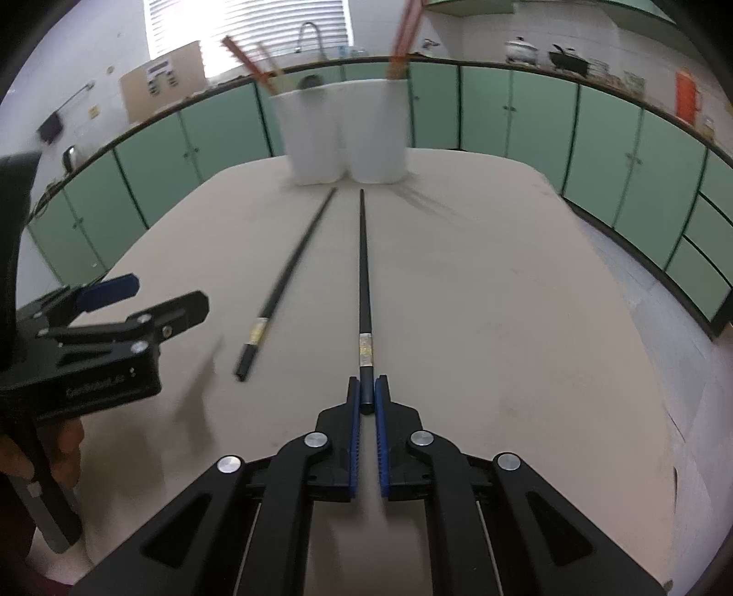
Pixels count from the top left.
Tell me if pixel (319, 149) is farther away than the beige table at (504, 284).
Yes

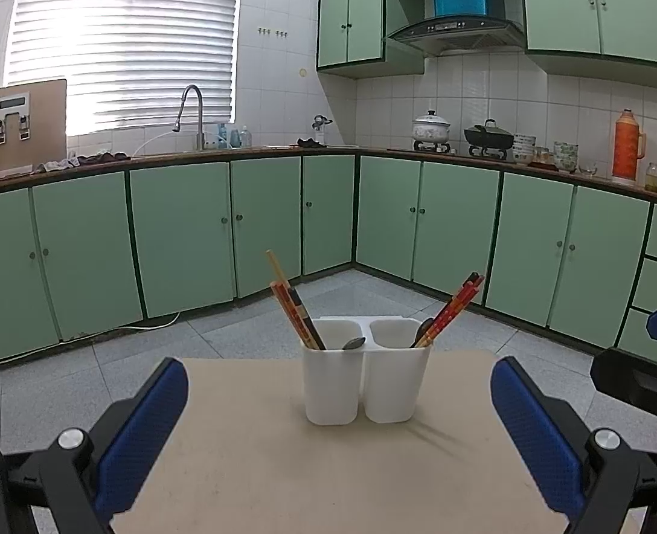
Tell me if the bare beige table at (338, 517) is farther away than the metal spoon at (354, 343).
No

